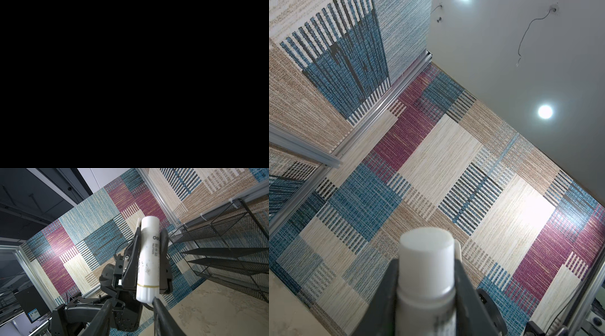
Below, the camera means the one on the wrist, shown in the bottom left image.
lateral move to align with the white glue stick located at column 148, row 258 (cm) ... right: 1.8
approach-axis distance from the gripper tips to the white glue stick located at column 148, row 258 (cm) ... 2.7
